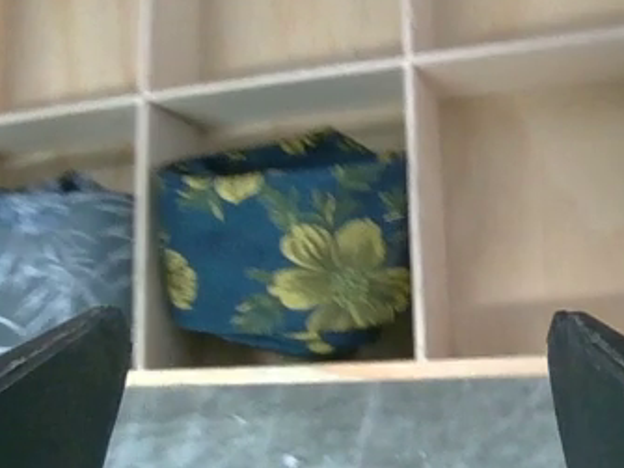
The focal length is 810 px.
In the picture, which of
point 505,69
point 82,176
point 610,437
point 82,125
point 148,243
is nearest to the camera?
point 610,437

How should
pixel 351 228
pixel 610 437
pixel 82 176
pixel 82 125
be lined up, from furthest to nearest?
pixel 82 176
pixel 82 125
pixel 351 228
pixel 610 437

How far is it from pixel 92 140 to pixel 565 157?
20.6cm

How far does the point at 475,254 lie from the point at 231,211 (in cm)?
10.1

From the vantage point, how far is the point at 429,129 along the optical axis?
309 millimetres

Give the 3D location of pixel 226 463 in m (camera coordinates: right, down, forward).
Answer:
(-0.035, 0.096, 0.345)

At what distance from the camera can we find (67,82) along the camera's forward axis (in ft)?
1.310

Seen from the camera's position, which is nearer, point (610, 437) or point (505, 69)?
point (610, 437)

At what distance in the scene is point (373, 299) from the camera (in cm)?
28.1

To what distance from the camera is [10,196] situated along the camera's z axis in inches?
12.43

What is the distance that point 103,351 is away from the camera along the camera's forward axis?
14.0cm

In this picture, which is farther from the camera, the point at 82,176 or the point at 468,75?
the point at 82,176

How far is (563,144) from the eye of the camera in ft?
1.026

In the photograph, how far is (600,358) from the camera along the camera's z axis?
114 mm

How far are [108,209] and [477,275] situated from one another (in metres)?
0.146

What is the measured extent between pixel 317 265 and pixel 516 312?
0.086m

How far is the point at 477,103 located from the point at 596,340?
0.722 ft

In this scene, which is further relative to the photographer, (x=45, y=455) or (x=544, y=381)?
(x=544, y=381)

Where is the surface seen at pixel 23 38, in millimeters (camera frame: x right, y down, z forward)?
(-143, -98, 412)

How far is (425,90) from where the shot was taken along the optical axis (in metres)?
0.309

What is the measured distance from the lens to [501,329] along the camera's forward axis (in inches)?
12.23

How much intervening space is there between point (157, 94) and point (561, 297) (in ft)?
0.584

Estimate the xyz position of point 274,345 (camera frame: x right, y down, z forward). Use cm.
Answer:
(-1.3, 4.1, 29.6)
